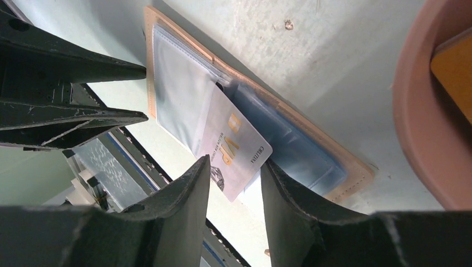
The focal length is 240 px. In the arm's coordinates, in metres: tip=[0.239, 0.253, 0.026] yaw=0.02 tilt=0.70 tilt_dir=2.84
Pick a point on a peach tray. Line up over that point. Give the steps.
Peach tray: at (412, 110)
Going straight down, the gripper lands at: (238, 158)
Gap right in the image ~ 0.070 m
Gap up in the image ~ 0.080 m
Image right, in the arm's axes = (cos(yaw), sin(yaw)) = (cos(0.02), sin(0.02)) = (1.000, 0.020)
Image up, in the arm's axes = (-sin(yaw), cos(yaw)) = (-0.020, 1.000)
Move = gap right * image right + gap up * image up = 0.070 * (1.000, 0.020) + 0.080 * (-0.020, 1.000) = (0.068, 0.081) m
Target = tip + move = (0.239, 0.253) + (0.068, 0.081) = (0.307, 0.334) m
Distance to move = sqrt(0.068**2 + 0.081**2) = 0.106 m
Already lined up (within 0.02 m)? 0.106 >= 0.02, so no
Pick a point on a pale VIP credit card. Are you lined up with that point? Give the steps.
Pale VIP credit card: at (231, 146)
Going straight down, the gripper lands at: (238, 158)
Gap right in the image ~ -0.006 m
Gap up in the image ~ 0.006 m
Image right, in the arm's axes = (cos(yaw), sin(yaw)) = (cos(0.02), sin(0.02)) = (1.000, 0.020)
Image up, in the arm's axes = (-sin(yaw), cos(yaw)) = (-0.020, 1.000)
Move = gap right * image right + gap up * image up = -0.006 * (1.000, 0.020) + 0.006 * (-0.020, 1.000) = (-0.006, 0.006) m
Target = tip + move = (0.239, 0.253) + (-0.006, 0.006) = (0.233, 0.259) m
Distance to move = sqrt((-0.006)**2 + 0.006**2) = 0.008 m
Lined up (within 0.02 m)? 0.008 < 0.02, so yes
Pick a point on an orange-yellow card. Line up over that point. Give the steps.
Orange-yellow card: at (453, 60)
Going straight down, the gripper lands at: (238, 158)
Gap right in the image ~ 0.073 m
Gap up in the image ~ 0.085 m
Image right, in the arm's axes = (cos(yaw), sin(yaw)) = (cos(0.02), sin(0.02)) = (1.000, 0.020)
Image up, in the arm's axes = (-sin(yaw), cos(yaw)) = (-0.020, 1.000)
Move = gap right * image right + gap up * image up = 0.073 * (1.000, 0.020) + 0.085 * (-0.020, 1.000) = (0.071, 0.086) m
Target = tip + move = (0.239, 0.253) + (0.071, 0.086) = (0.310, 0.339) m
Distance to move = sqrt(0.071**2 + 0.086**2) = 0.112 m
Already lined up (within 0.02 m)? 0.112 >= 0.02, so no
